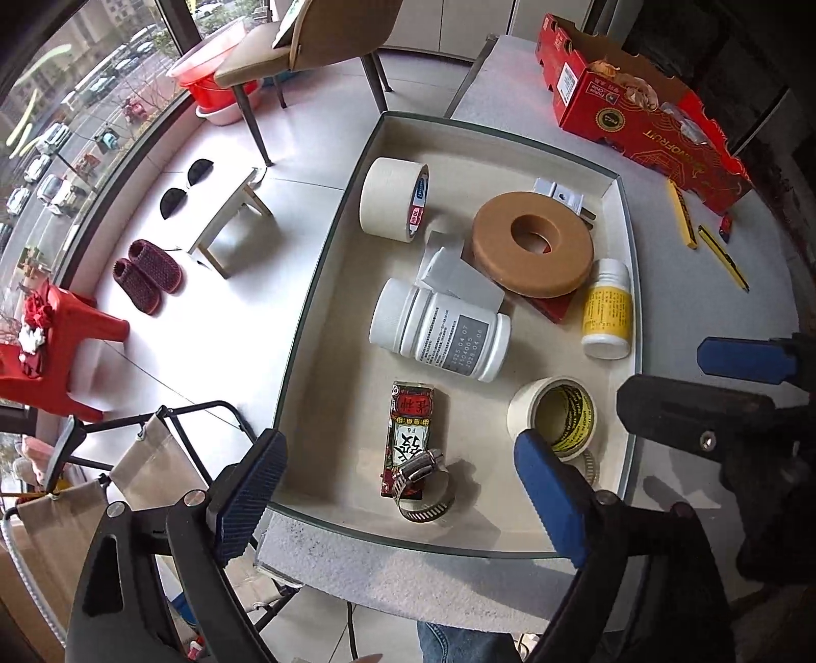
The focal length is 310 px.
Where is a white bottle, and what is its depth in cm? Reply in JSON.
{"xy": [446, 332], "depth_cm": 14.3}
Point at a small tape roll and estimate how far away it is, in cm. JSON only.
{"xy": [395, 187], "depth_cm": 15.1}
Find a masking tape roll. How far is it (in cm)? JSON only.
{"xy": [554, 406], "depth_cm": 17.0}
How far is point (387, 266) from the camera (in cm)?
19.4
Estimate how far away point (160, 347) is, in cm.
71.7
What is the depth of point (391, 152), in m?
0.216
